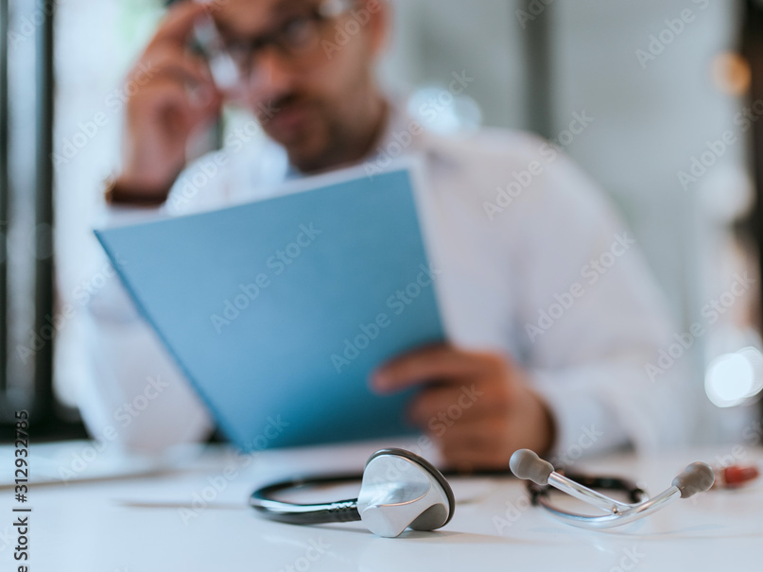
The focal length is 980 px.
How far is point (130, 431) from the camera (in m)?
0.961
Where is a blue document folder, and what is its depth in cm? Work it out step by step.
Location: (288, 304)
Opposite edges: (132, 296), (439, 316)
Span in the image = √((439 − 132)² + (316 − 296)²) = 308 px
Actual span ≈ 20.2 cm
Distance = focal length × actual span / span in the image = 980 × 20.2 / 308 = 64.3 cm
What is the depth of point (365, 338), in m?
0.654
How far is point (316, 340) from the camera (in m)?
0.655
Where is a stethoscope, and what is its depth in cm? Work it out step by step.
Location: (435, 501)
Opposite edges: (250, 497), (711, 486)
Span in the image = √((711 − 250)² + (497 − 486)²) = 461 px
Actual span ≈ 20.7 cm
Distance = focal length × actual span / span in the image = 980 × 20.7 / 461 = 44.0 cm
